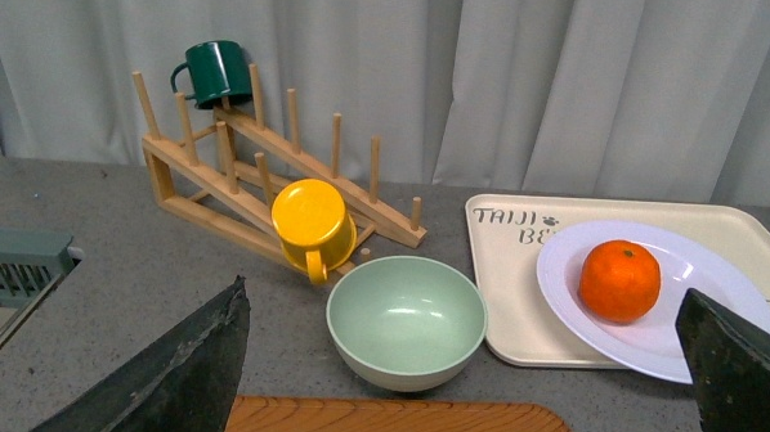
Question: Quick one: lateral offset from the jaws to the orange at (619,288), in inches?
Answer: 7.2 in to the right

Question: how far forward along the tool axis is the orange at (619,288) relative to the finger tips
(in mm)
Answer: around 294 mm

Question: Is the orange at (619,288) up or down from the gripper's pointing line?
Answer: down

